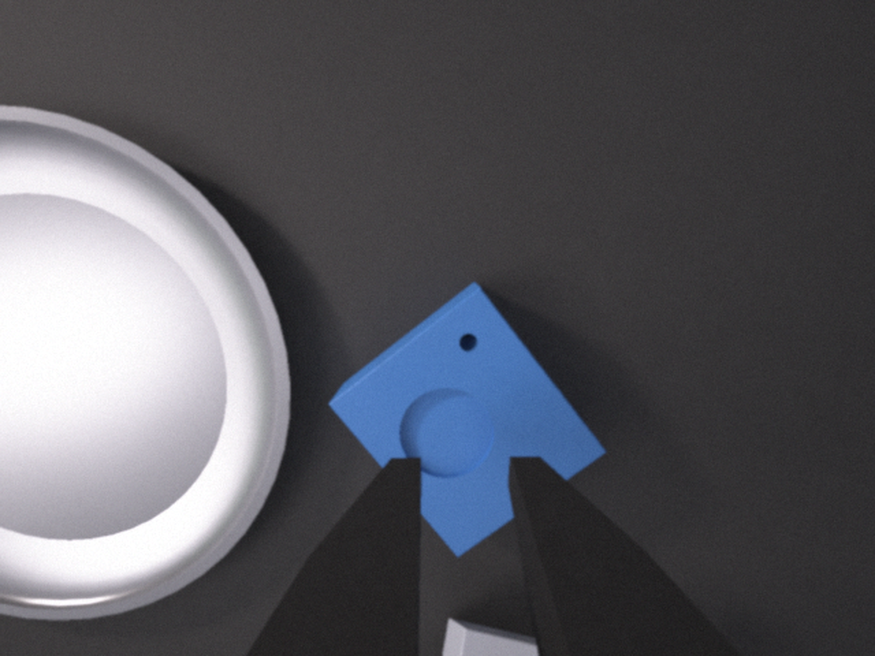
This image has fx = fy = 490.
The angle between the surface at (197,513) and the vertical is 73 degrees.
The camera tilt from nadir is 9 degrees.
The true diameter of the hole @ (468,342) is 6 millimetres.
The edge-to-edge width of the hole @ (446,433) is 33 millimetres.
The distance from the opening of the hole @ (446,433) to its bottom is 3 millimetres.
